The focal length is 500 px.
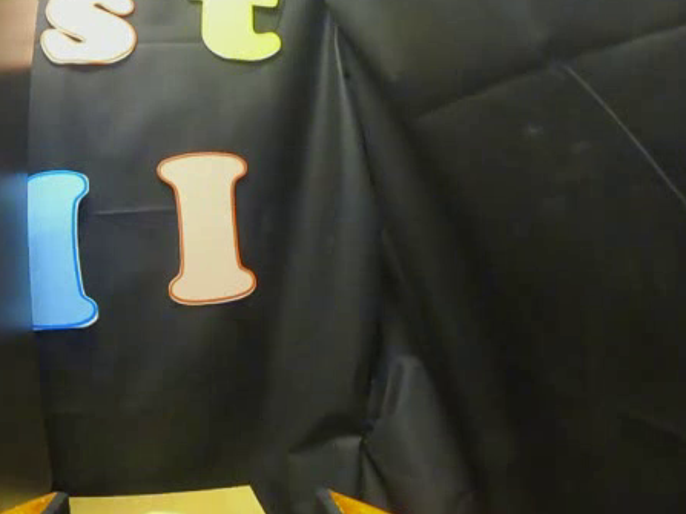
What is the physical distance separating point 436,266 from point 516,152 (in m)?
0.296

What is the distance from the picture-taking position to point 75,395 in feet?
2.527

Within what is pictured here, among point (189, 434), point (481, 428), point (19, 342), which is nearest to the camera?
point (19, 342)

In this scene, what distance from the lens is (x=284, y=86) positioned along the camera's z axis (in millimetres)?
987

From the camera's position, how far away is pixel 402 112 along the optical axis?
2.656ft

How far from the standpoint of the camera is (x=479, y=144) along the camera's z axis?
642mm

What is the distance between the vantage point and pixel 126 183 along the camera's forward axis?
817mm

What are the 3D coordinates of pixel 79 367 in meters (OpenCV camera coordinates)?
(-0.471, 0.229, 0.773)

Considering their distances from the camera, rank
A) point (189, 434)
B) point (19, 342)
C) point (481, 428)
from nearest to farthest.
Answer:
1. point (19, 342)
2. point (481, 428)
3. point (189, 434)

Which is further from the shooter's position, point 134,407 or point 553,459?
point 134,407

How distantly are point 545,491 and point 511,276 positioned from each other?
32.6 cm

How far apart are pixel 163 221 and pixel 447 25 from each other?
0.625 m

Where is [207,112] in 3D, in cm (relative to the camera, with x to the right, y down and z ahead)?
(-24.8, -32.6, 90.1)

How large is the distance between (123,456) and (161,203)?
574mm

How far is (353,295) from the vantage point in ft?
3.278

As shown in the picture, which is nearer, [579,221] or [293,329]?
[579,221]

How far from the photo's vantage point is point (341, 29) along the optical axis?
100.7cm

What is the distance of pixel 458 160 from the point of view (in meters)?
0.693

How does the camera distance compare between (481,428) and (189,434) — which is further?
(189,434)

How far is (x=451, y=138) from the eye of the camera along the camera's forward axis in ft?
2.284

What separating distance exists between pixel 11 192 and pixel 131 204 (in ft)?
1.166

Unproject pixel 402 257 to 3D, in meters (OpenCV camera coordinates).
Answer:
(0.115, -0.001, 0.930)

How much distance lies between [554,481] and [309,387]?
22.61 inches
